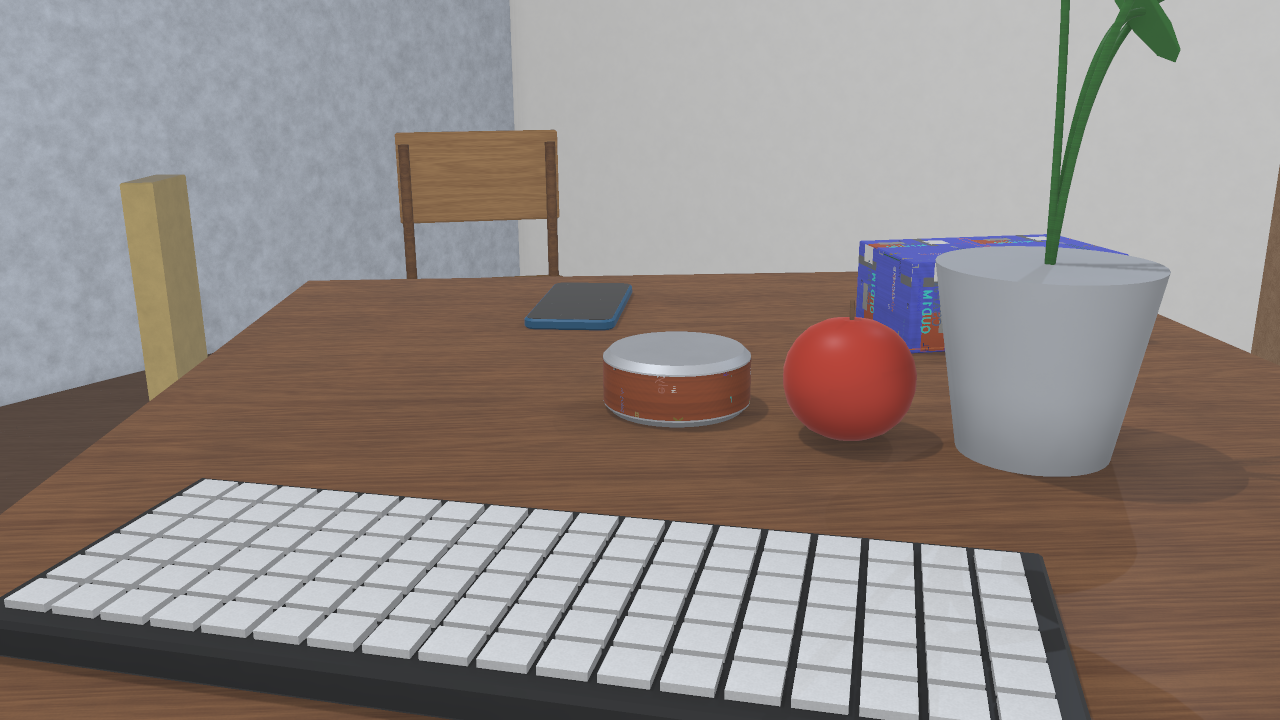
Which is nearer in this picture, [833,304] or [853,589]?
[853,589]

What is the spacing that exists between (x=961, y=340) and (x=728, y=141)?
410.7 cm

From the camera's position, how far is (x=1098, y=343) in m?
0.472

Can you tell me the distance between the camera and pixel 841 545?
39.2 cm

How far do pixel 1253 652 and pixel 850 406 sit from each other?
211 millimetres

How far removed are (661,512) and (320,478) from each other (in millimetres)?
169

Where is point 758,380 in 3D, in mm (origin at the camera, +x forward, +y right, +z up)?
(659, 75, -13)

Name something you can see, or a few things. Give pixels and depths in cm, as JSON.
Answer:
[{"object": "keyboard", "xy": [547, 613], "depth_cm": 34.4}]

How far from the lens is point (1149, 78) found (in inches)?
140.45

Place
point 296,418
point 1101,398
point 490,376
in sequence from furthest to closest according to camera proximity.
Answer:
point 490,376, point 296,418, point 1101,398

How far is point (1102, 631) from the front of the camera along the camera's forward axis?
364mm

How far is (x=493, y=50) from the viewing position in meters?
4.924

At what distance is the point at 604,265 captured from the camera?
197.37 inches

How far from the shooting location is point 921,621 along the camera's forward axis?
1.127 ft

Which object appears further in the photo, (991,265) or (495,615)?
(991,265)

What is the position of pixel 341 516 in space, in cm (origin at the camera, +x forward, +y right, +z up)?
(42.1, -12.0, -6.3)

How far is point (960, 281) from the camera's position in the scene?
1.619 feet

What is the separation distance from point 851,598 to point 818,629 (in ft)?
0.081
